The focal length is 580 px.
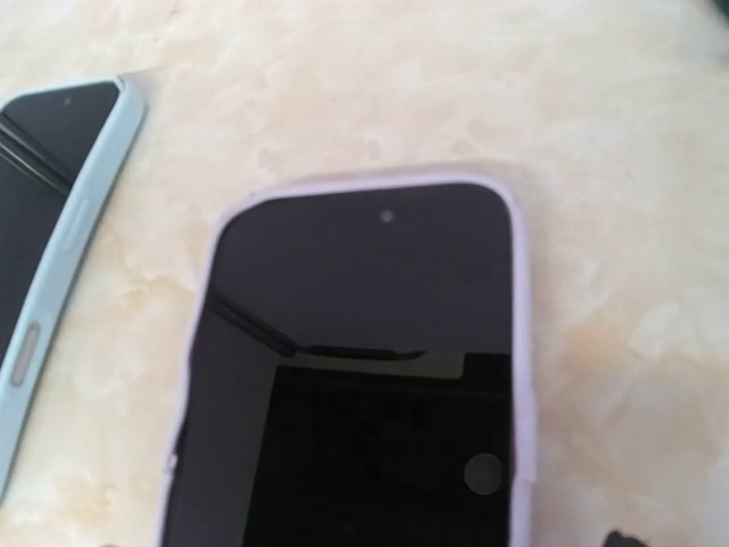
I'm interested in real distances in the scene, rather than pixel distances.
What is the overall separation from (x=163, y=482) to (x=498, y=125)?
11.9 centimetres

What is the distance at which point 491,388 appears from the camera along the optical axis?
11.0 cm

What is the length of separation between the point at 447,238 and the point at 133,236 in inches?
3.75

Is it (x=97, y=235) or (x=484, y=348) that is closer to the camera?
(x=484, y=348)

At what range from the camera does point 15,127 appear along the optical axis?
0.624 feet

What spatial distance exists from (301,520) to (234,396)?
0.030m

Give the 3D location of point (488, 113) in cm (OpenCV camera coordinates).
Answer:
(3.3, -4.1, 14.4)

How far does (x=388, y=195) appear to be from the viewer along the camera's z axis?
0.426 feet

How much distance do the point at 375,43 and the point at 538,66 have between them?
0.050 metres

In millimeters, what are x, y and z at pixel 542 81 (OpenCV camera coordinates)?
(48, -50, 144)

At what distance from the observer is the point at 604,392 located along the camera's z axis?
10.9 centimetres

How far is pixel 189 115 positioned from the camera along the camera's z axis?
0.180m

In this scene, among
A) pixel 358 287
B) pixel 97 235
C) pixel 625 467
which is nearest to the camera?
pixel 625 467

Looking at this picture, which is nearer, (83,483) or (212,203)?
(83,483)

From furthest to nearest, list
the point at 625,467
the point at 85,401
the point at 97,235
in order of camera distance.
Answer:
the point at 97,235, the point at 85,401, the point at 625,467

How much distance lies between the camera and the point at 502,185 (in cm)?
13.1

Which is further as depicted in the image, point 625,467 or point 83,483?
point 83,483

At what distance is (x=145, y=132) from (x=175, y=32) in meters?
0.048

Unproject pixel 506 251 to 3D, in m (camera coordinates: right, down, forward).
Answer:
(0.031, -0.005, 0.119)

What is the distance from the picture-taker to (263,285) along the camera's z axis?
13.0cm

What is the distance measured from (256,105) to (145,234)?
0.168 feet

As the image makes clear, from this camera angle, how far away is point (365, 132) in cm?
15.4

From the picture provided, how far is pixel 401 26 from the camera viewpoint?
167mm
